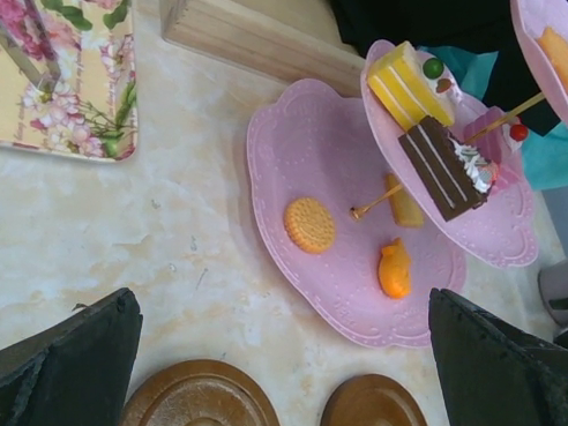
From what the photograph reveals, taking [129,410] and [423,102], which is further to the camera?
[423,102]

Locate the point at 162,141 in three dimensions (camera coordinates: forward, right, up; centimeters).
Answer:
(37.4, -9.1, 5.3)

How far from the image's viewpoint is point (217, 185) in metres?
0.39

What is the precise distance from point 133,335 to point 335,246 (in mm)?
303

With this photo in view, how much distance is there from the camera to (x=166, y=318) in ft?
1.04

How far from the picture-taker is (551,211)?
0.80 metres

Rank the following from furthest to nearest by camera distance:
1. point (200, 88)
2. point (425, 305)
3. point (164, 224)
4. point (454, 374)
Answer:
point (425, 305) → point (200, 88) → point (164, 224) → point (454, 374)

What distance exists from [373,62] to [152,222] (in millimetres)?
198

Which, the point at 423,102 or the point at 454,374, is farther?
the point at 423,102

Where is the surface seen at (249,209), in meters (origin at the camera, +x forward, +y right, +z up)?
(0.397, -0.027, 0.002)

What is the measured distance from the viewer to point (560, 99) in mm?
270

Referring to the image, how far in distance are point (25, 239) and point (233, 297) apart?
13.9cm

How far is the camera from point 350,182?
478 millimetres

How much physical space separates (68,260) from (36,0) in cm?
19.2

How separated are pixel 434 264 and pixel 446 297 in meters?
0.38

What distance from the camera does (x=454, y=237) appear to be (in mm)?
344

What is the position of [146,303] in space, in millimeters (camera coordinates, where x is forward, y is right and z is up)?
(313, -87, -57)

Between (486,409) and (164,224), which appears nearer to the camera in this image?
(486,409)

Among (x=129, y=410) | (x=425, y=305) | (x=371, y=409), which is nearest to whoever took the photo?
(x=129, y=410)

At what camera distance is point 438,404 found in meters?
0.43

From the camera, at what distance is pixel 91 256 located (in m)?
0.30

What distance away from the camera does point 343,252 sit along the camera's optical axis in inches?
17.07

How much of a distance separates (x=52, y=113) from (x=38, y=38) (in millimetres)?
58
